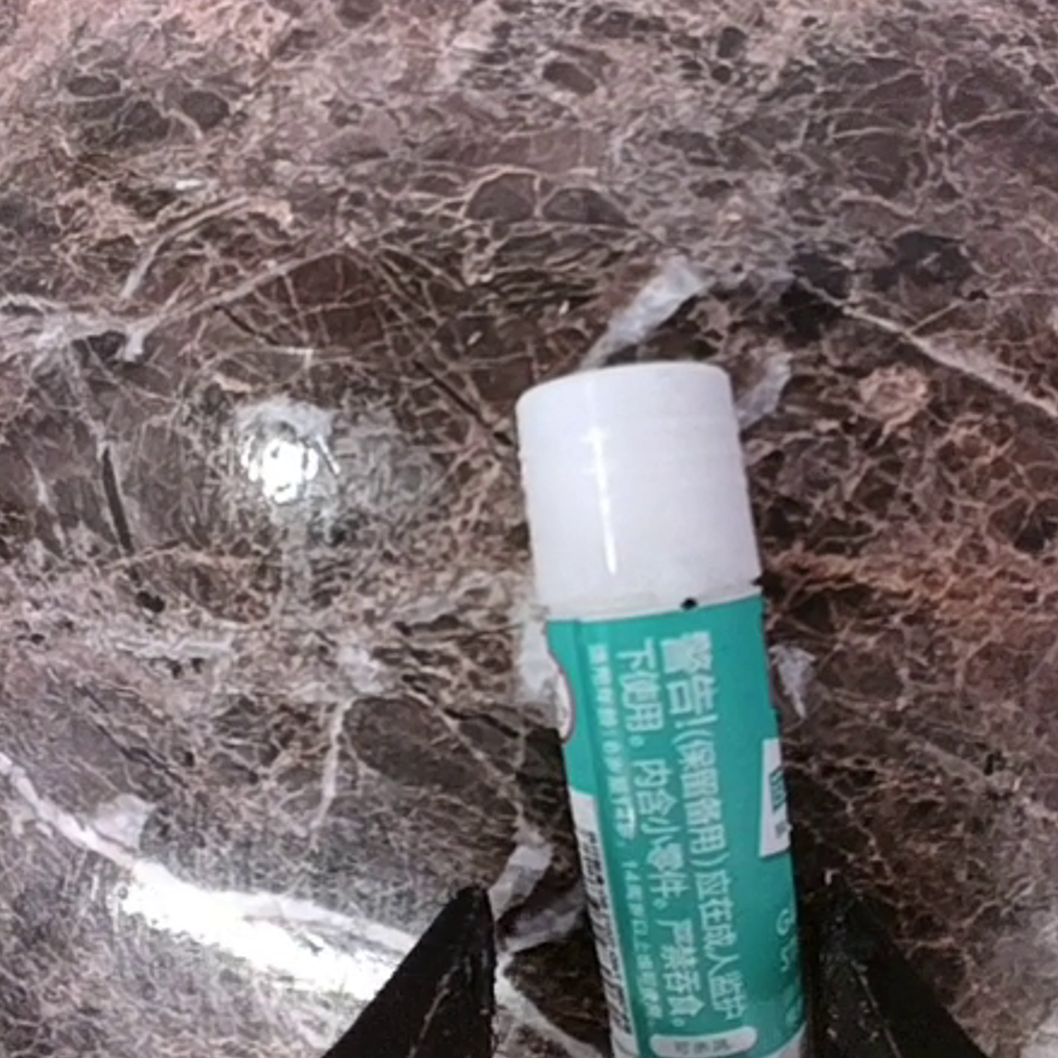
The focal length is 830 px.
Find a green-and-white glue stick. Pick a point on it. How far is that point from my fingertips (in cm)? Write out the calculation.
Where the fingertips would meet: at (653, 924), depth ≈ 9.4 cm
Green-and-white glue stick: at (632, 449), depth ≈ 7.8 cm
Forward = object depth - fingertip depth = 7.8 - 9.4 = -1.6 cm
Right of the fingertips ≈ -0.2 cm
Down from the fingertips ≈ -5.7 cm
Total distance = sqrt(forward^2 + right^2 + down^2) = sqrt((-1.6)^2 + (-0.2)^2 + (-5.7)^2) = 5.9 cm
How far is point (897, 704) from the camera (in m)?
0.097
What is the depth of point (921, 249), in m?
0.099
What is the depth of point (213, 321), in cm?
10.5
